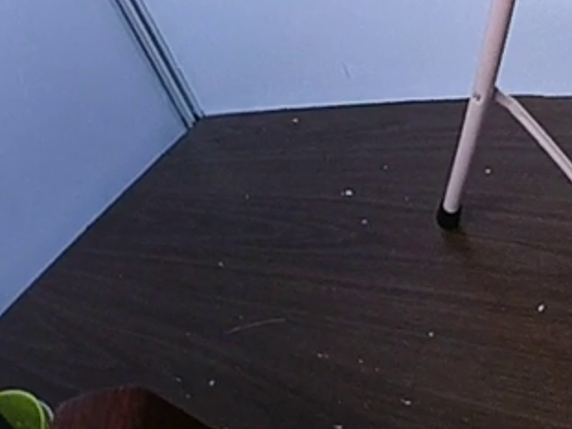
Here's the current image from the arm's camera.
is the camera less than 160 cm away from the point at (287,164)
True or false?
true

Determine whether the point at (190,98) is positioned at a distance of less than 50 cm from the camera. True or false?
false

Depth estimate for the point at (289,61), please. Report lengths in centimeters.
The z-distance from the camera to the point at (289,61) is 80.1 cm.

